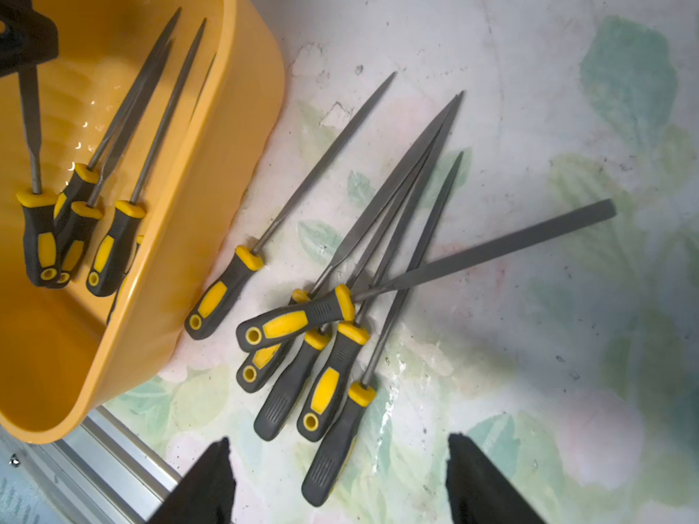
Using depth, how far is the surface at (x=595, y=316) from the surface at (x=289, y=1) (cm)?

21.3cm

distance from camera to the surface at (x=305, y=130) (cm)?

19.0cm

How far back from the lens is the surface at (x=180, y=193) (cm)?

14.0cm

